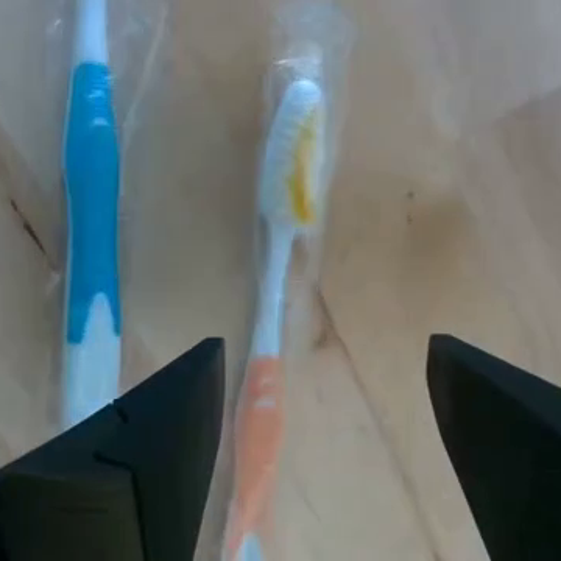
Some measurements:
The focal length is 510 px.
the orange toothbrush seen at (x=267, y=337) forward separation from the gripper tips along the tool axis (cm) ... 2
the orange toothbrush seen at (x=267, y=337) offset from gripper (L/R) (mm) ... 16 left
